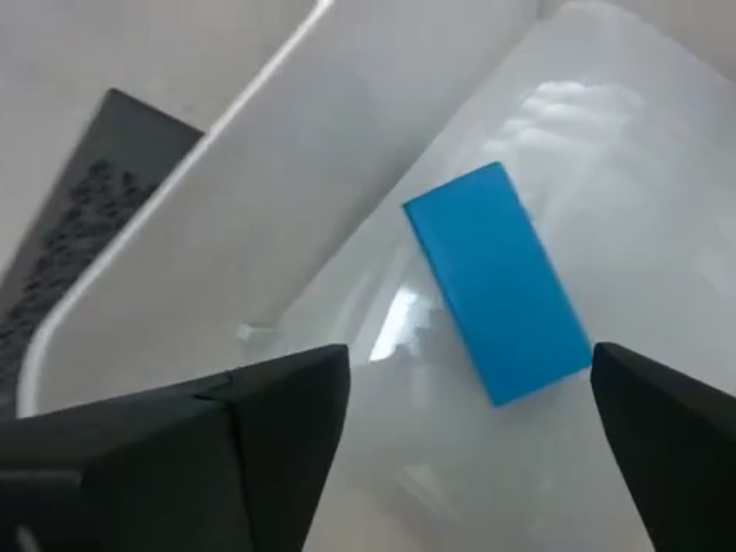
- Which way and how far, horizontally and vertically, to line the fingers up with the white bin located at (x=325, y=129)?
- 3.3 cm left, 4.9 cm up
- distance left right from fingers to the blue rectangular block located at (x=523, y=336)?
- 1.5 cm right
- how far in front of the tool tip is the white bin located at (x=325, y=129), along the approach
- approximately 2.3 cm
